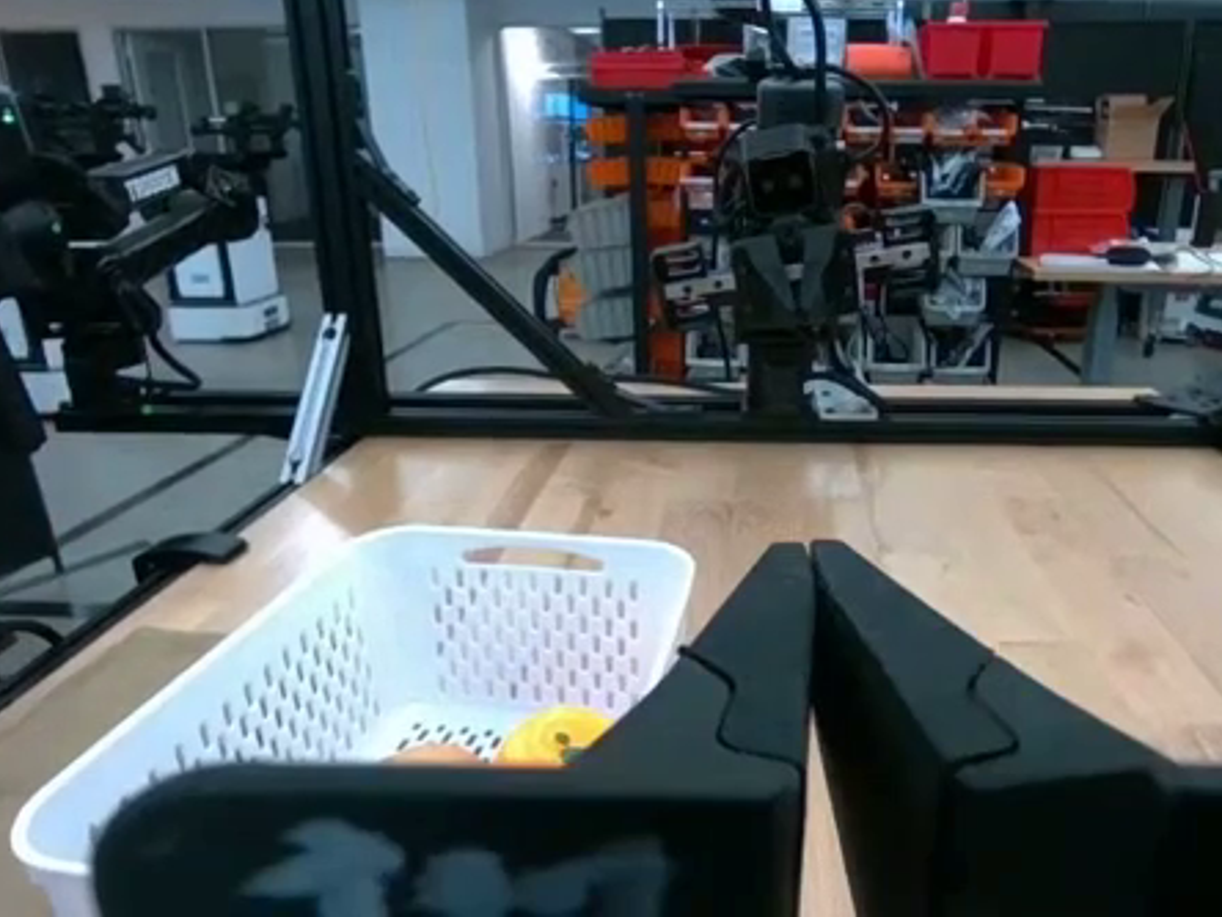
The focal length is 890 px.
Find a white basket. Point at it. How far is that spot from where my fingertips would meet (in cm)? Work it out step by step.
Where the fingertips would meet: at (801, 575), depth ≈ 10.9 cm
White basket: at (416, 645), depth ≈ 38.2 cm
Forward = object depth - fingertip depth = 38.2 - 10.9 = 27.3 cm
Right of the fingertips ≈ -14.0 cm
Down from the fingertips ≈ 7.7 cm
Total distance = sqrt(forward^2 + right^2 + down^2) = sqrt(27.3^2 + (-14.0)^2 + 7.7^2) = 31.6 cm
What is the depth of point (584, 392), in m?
0.750
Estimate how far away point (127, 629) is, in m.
0.456
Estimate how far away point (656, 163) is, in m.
2.434
